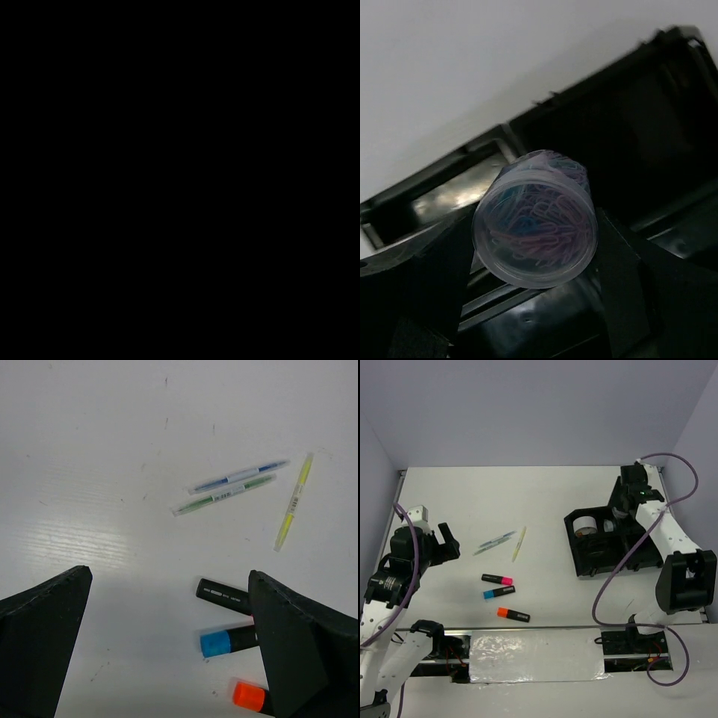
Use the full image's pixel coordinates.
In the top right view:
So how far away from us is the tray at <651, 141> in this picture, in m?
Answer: 0.28 meters, roughly.
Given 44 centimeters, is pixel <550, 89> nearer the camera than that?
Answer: yep
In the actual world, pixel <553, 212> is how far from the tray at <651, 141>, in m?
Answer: I'd say 0.18 meters.
